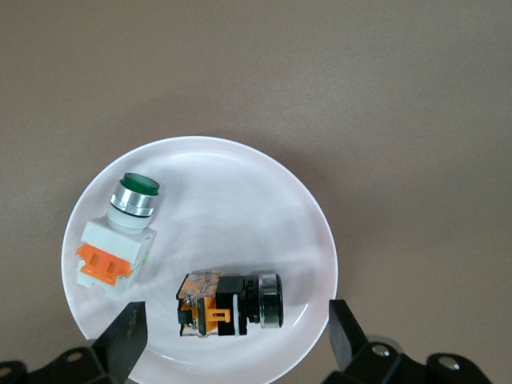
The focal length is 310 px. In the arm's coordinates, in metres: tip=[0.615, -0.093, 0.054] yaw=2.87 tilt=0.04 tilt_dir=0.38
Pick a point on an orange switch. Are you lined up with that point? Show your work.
Orange switch: pixel (229, 302)
Going straight down, the gripper lands at: (244, 264)
Gap right in the picture ~ -0.008 m
Gap up in the picture ~ -0.013 m
Picture right, in the arm's axes = (cos(yaw), sin(yaw)) = (cos(2.87), sin(2.87)) = (-0.963, 0.268)
Picture up, in the arm's axes = (-sin(yaw), cos(yaw)) = (-0.268, -0.963)
Move = gap right * picture right + gap up * picture up = -0.008 * (-0.963, 0.268) + (-0.013) * (-0.268, -0.963) = (0.011, 0.010) m
New position = tip + move = (0.615, -0.093) + (0.011, 0.010) = (0.626, -0.083) m
Distance to move = sqrt(0.011**2 + 0.010**2) = 0.015 m
Lined up (within 0.02 m)? 0.015 < 0.02, so yes
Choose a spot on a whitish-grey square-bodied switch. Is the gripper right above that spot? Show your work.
Whitish-grey square-bodied switch: pixel (118, 238)
Going straight down, the gripper lands at: (244, 264)
Gap right in the picture ~ -0.076 m
Gap up in the picture ~ 0.029 m
Picture right, in the arm's axes = (cos(yaw), sin(yaw)) = (cos(2.87), sin(2.87)) = (-0.963, 0.268)
Picture up, in the arm's axes = (-sin(yaw), cos(yaw)) = (-0.268, -0.963)
Move = gap right * picture right + gap up * picture up = -0.076 * (-0.963, 0.268) + 0.029 * (-0.268, -0.963) = (0.065, -0.048) m
New position = tip + move = (0.615, -0.093) + (0.065, -0.048) = (0.680, -0.141) m
Distance to move = sqrt(0.065**2 + (-0.048)**2) = 0.081 m
Lined up (within 0.02 m)? 0.081 >= 0.02, so no
